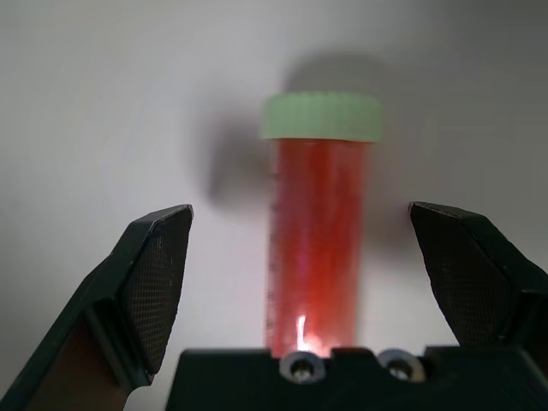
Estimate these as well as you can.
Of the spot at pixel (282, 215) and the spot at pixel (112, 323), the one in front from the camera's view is the spot at pixel (112, 323).
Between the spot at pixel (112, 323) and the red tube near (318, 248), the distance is 2.3 inches.
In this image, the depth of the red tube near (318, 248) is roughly 3.9 inches.
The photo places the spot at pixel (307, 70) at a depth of 4.3 inches.
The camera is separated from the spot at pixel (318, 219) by 3.9 inches.
